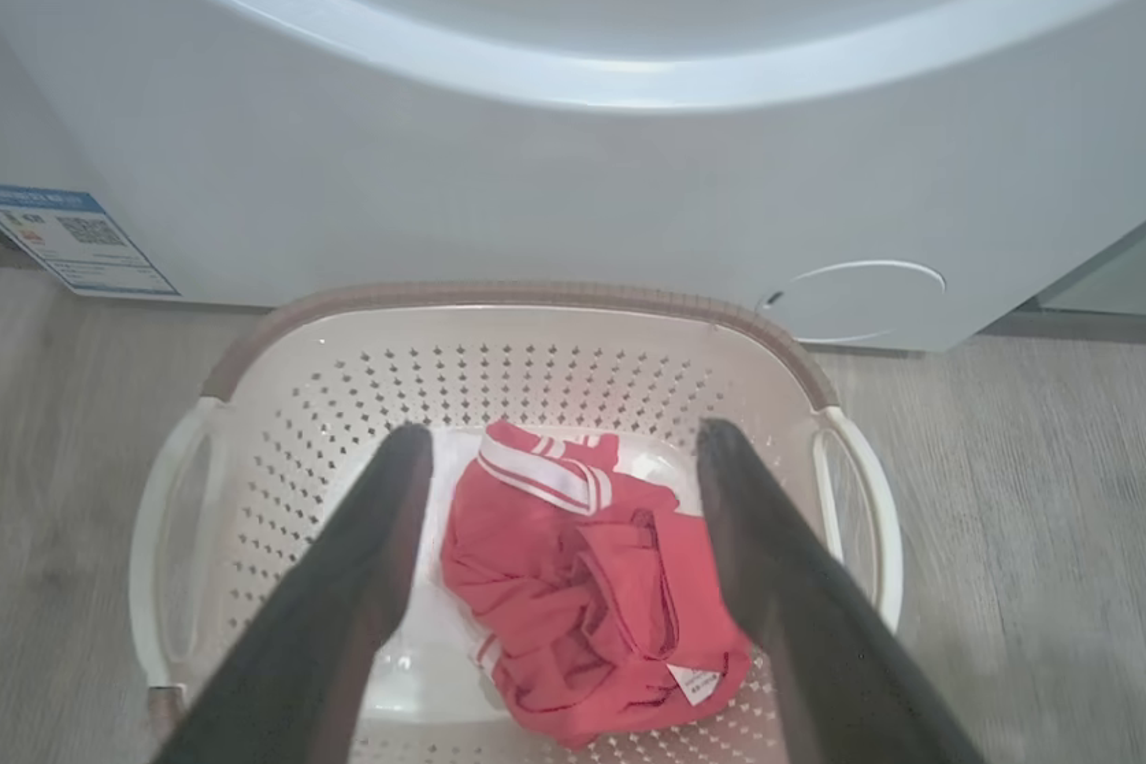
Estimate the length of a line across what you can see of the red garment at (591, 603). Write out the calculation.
True size ≈ 18.7 cm
Endpoints: (526, 430), (640, 731)
Size in the image = √((640 - 526)² + (731 - 430)²) = 322 px
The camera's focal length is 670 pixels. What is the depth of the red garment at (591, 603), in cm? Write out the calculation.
Depth = focal length · true size / size in the image = 670 · 18.7 / 322 = 38.9 cm
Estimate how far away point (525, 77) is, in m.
0.273
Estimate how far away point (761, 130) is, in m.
0.289
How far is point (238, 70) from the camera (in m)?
0.261
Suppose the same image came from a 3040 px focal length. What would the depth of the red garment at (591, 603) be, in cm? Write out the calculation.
Depth = focal length · true size / size in the image = 3040 · 18.7 / 322 = 176.5 cm
